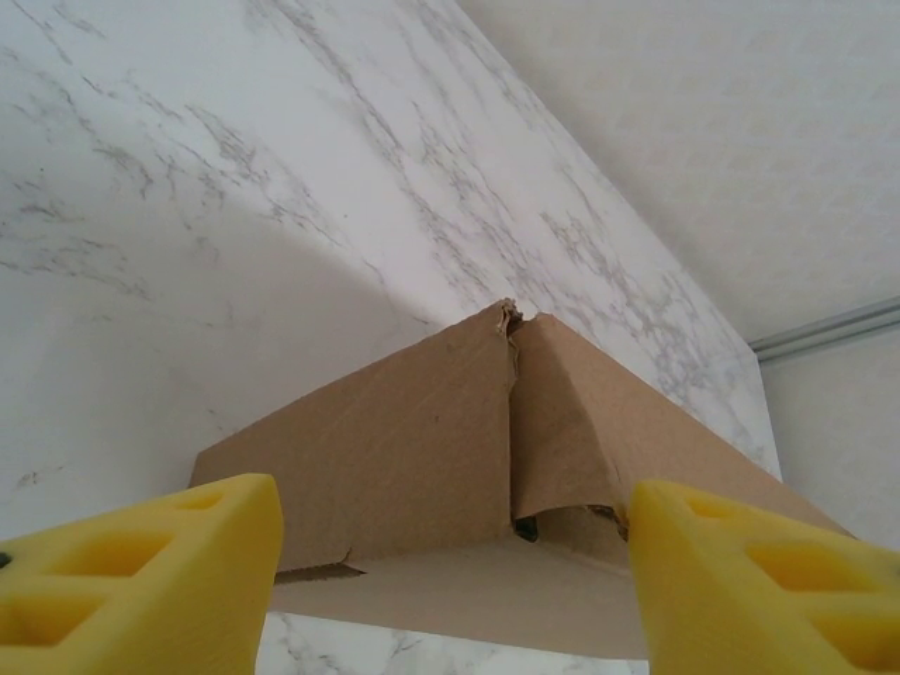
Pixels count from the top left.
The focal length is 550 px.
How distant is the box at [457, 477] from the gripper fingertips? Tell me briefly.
14 mm.
